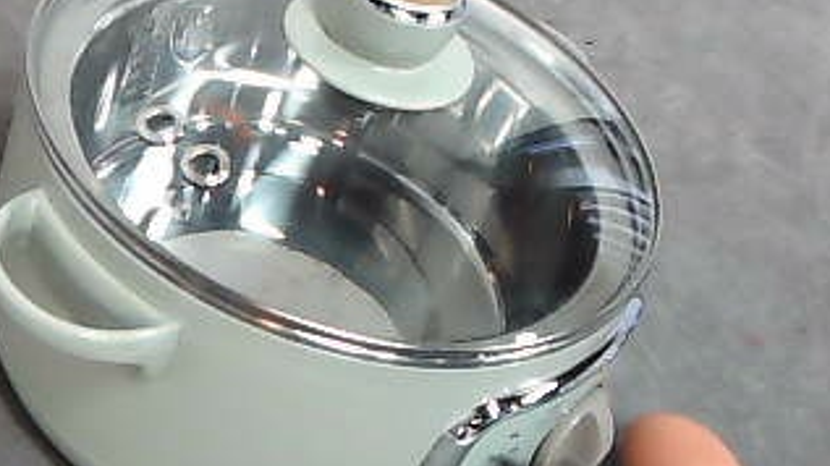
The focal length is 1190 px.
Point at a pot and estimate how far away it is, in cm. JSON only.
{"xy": [320, 234], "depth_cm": 54.2}
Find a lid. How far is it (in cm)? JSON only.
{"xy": [344, 145], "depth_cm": 51.6}
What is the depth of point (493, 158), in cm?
49.5
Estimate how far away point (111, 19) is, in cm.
44.3
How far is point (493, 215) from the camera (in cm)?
49.8
